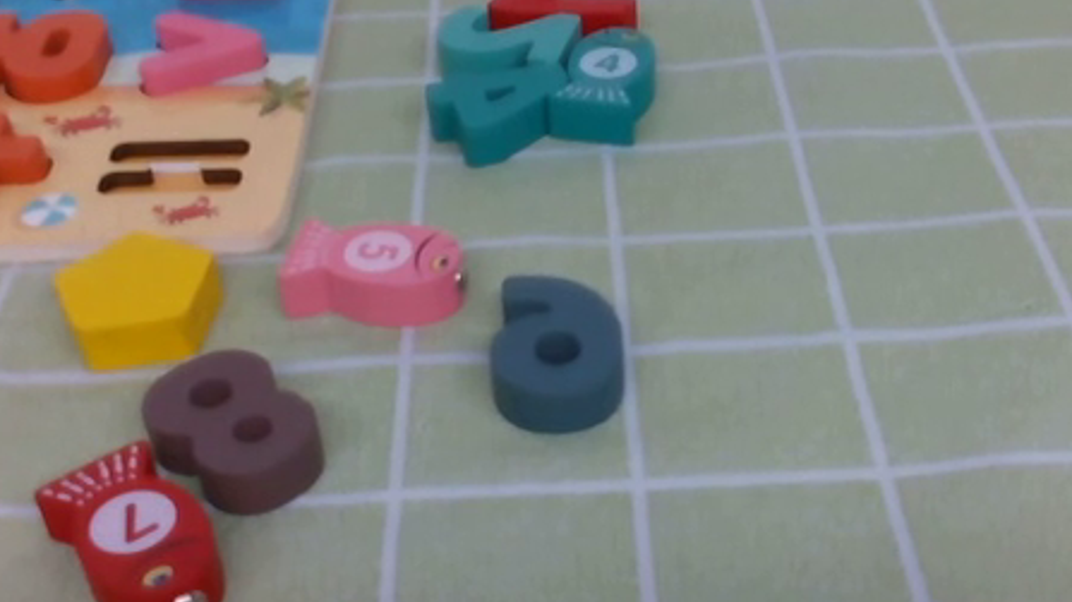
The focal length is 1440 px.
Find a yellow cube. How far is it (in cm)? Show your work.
Position in the image: (140, 303)
Endpoints: (68, 318), (219, 281)
Size in the image = sqrt((219 - 68)^2 + (318 - 281)^2) = 155 px
Physical size ≈ 4.1 cm
Depth = focal length * physical size / size in the image = 1440 * 4.1 / 155 = 38.1 cm
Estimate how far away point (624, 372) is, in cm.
37.3
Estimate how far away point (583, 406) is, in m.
0.356
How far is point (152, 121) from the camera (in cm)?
45.7
